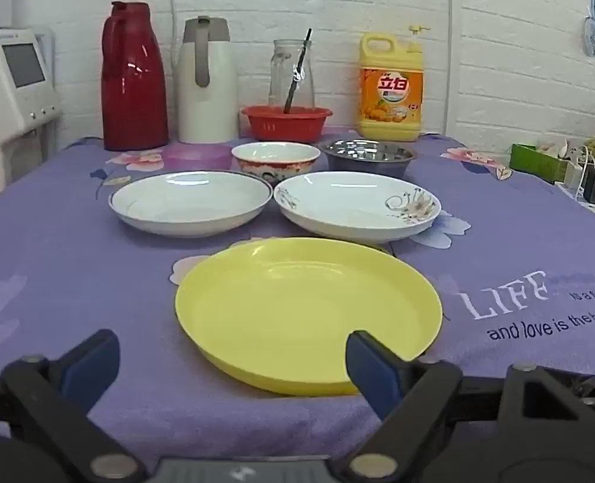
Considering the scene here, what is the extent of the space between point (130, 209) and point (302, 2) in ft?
2.30

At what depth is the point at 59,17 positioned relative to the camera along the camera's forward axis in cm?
81.1

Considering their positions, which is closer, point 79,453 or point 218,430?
point 79,453

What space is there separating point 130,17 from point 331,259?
2.176 ft

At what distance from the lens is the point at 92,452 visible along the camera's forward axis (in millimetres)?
59

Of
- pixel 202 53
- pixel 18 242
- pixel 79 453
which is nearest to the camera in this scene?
pixel 79 453

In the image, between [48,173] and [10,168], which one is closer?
[48,173]

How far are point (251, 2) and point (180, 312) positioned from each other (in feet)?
2.75

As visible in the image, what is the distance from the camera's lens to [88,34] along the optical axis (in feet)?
2.77

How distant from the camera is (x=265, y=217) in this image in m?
0.48

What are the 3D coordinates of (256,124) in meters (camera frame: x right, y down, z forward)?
(-0.078, -0.230, 0.846)

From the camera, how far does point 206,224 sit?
1.284ft

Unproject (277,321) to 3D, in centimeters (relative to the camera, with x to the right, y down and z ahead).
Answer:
(-1.3, 5.5, 30.0)

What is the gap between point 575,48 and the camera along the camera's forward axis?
3.386 feet

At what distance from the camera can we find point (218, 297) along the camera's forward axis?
321 millimetres

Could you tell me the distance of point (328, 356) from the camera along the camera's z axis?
0.27m

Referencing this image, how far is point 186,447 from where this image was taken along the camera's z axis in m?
0.20

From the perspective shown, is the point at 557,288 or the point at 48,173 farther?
the point at 48,173

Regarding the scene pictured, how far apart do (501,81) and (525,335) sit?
0.98 metres

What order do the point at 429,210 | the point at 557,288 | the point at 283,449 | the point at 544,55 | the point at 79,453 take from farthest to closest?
the point at 544,55
the point at 429,210
the point at 557,288
the point at 283,449
the point at 79,453

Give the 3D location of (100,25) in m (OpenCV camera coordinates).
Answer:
(-0.433, -0.491, 0.840)

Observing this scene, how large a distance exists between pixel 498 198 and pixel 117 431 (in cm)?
55.9

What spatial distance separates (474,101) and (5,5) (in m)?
1.14
